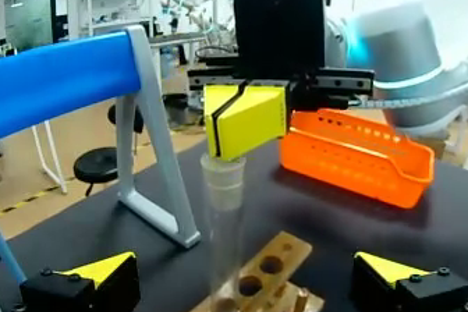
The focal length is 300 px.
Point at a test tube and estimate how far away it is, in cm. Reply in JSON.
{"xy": [223, 176], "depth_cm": 13.1}
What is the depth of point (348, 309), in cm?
28.1
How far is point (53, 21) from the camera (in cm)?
448.4
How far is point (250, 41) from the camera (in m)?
0.209
